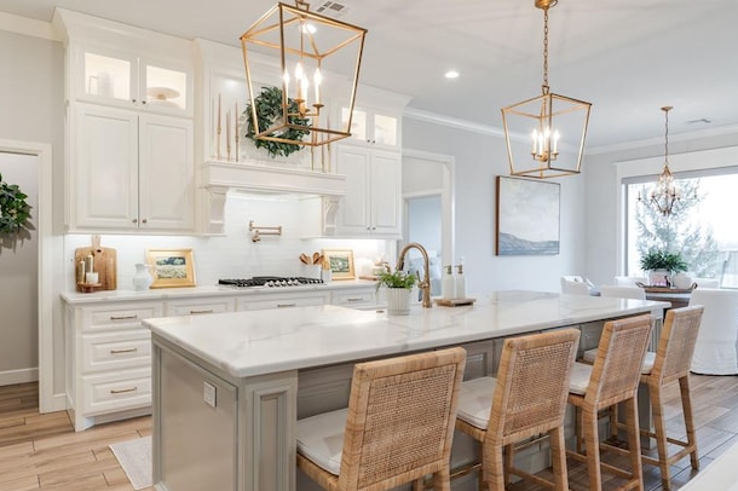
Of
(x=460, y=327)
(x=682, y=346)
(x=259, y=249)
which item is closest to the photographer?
(x=460, y=327)

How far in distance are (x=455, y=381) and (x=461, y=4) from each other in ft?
8.71

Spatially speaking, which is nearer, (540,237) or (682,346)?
(682,346)

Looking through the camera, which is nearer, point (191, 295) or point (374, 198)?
point (191, 295)

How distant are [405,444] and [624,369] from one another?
1.32 m

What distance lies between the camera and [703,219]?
22.6 ft

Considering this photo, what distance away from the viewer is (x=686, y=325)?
2.66 metres

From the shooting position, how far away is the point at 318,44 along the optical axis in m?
4.00

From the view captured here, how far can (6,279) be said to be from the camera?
16.2 feet

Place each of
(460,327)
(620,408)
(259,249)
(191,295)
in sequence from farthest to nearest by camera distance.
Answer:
(259,249) → (191,295) → (620,408) → (460,327)

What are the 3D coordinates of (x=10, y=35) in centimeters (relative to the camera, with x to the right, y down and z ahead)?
(-262, -154, 372)

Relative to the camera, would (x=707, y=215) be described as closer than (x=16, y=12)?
No

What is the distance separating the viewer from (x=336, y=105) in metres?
4.91

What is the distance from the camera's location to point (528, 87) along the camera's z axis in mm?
5075

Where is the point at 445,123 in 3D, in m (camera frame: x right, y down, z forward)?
(0.95, -1.51, 6.22)

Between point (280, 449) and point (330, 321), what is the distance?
772 millimetres

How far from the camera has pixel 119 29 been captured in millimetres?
3750

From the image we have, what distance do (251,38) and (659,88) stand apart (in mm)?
4593

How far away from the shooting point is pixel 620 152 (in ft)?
25.2

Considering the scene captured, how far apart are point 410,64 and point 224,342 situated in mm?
3408

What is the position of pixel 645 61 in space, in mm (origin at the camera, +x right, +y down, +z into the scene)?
(2394, -1597, 4325)

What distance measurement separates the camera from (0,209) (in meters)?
4.72

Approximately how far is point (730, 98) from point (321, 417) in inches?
225
